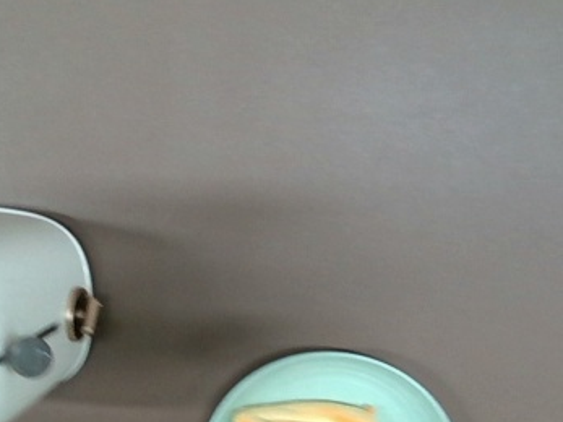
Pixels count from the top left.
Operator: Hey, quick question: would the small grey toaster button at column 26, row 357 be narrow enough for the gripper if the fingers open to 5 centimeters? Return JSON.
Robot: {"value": true}
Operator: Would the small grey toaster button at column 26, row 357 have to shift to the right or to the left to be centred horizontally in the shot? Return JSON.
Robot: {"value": "right"}
